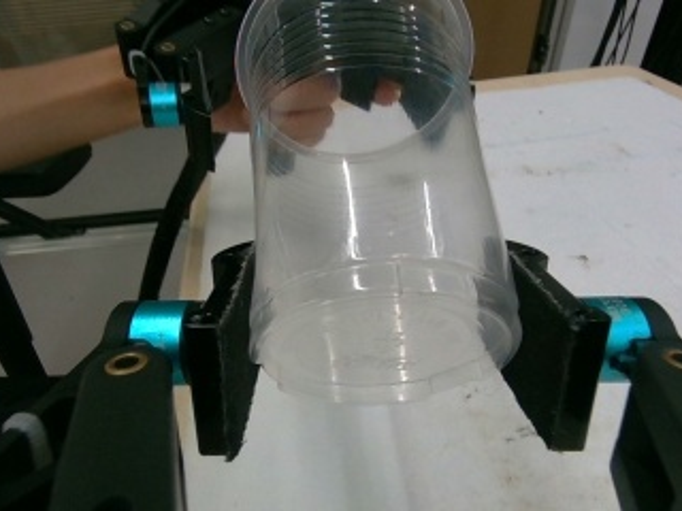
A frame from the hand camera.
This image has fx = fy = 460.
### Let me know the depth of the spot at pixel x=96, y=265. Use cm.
The camera is 119.1 cm from the spot at pixel x=96, y=265.

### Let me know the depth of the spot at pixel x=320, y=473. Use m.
Approximately 0.208 m.

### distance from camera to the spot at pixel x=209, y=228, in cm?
I'd estimate 36.3 cm.

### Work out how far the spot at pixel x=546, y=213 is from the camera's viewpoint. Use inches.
That's 14.1 in.

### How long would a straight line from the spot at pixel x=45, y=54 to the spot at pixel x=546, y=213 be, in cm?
They're about 233.3 cm apart.

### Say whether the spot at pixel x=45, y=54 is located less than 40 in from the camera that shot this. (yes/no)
no

